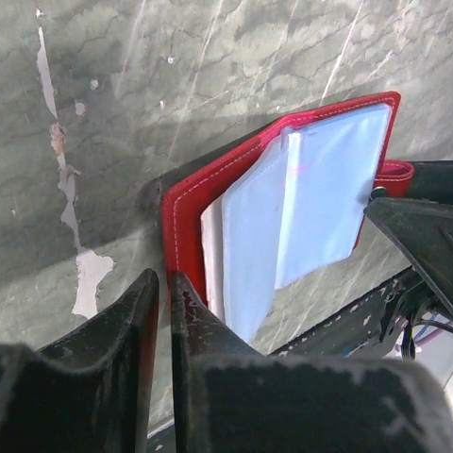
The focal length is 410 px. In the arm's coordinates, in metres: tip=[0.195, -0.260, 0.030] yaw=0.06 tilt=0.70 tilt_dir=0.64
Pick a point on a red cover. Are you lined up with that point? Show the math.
Red cover: at (189, 197)
Going straight down, the gripper lands at: (129, 244)
Gap right in the picture ≈ 0.017 m
Gap up in the picture ≈ 0.023 m
Picture right, in the arm's axes = (cos(yaw), sin(yaw)) = (cos(0.06), sin(0.06)) = (0.998, 0.060)
Picture up, in the arm's axes = (-sin(yaw), cos(yaw)) = (-0.060, 0.998)
Move = gap right × picture right + gap up × picture up = 0.017 × (0.998, 0.060) + 0.023 × (-0.060, 0.998) = (0.016, 0.024) m
New position = tip + move = (0.195, -0.260) + (0.016, 0.024) = (0.211, -0.236) m
Distance to move = √(0.016² + 0.024²) = 0.029 m
Lined up (within 0.02 m)? 0.029 ≥ 0.02, so no
